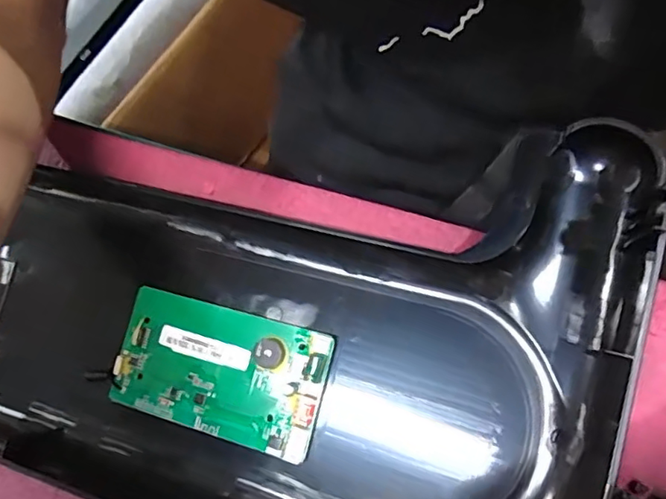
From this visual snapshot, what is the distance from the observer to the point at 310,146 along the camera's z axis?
0.492m

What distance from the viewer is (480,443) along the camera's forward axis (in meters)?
0.239

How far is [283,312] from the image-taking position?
27.2 cm

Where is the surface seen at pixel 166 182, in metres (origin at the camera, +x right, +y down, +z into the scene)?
(-0.092, -0.037, 0.303)

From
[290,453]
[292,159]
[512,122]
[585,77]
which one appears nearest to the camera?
[290,453]

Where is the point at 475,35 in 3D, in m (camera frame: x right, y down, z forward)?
(0.095, -0.142, 0.377)

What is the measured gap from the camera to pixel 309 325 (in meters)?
0.267

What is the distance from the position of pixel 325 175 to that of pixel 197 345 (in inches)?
10.15

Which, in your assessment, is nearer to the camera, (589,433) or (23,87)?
(589,433)

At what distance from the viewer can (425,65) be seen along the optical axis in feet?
1.349

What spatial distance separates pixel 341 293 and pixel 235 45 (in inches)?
20.00

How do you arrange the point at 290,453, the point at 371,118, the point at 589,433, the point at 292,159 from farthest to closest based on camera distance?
the point at 292,159
the point at 371,118
the point at 290,453
the point at 589,433

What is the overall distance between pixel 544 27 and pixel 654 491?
26.0cm

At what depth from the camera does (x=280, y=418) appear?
25.7 cm

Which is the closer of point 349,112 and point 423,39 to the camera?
point 423,39

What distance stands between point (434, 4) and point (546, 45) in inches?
3.09

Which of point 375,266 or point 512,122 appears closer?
point 375,266

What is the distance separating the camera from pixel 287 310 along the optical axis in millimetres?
272

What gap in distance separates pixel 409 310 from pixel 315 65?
278 millimetres

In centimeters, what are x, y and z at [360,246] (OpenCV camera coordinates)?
(1.3, -0.1, 26.7)

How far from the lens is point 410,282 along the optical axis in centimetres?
26.1

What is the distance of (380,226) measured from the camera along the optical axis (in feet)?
0.888

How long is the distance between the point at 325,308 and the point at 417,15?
233 millimetres
